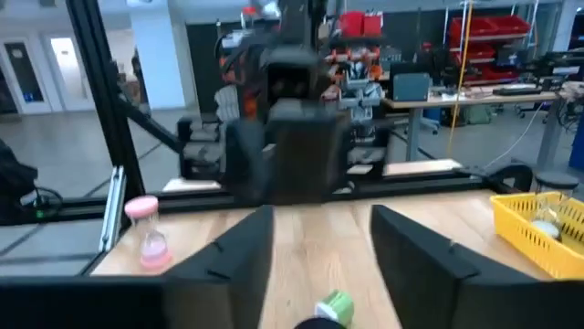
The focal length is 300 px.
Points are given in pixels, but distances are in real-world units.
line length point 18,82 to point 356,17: 16 ft.
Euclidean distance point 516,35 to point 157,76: 17 ft.
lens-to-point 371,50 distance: 7 ft.
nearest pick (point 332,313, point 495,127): Point 332,313.
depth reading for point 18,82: 14 ft.
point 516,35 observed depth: 13 ft.
